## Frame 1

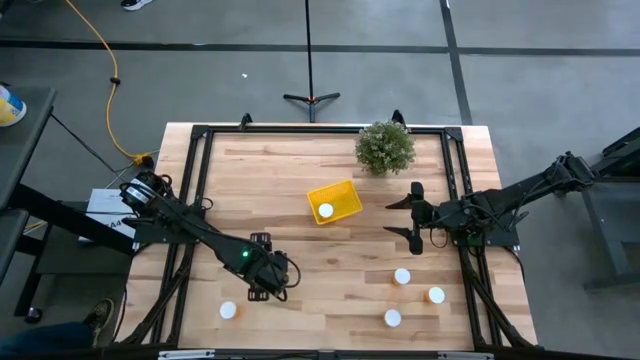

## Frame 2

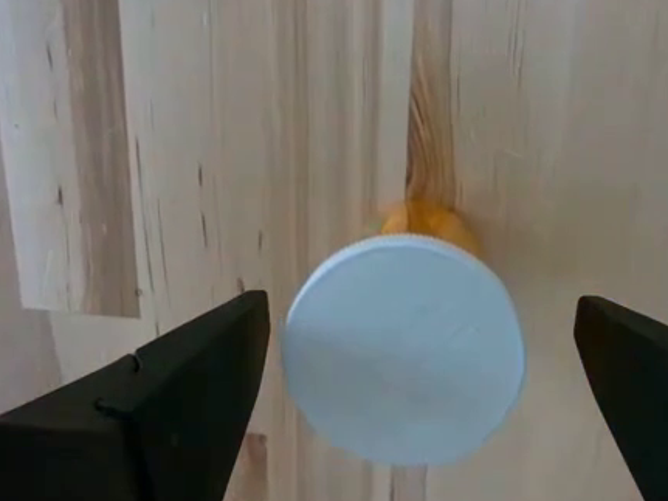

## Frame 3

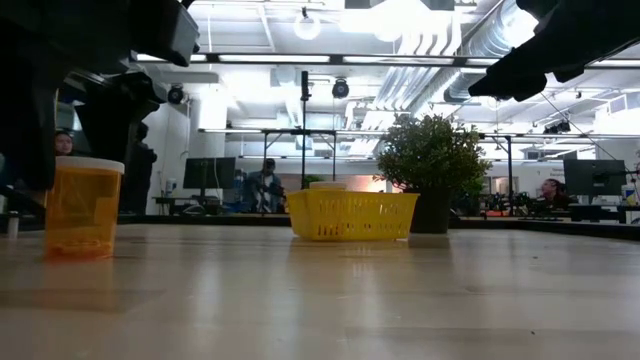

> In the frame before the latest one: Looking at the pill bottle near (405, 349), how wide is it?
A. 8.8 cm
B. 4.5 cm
B
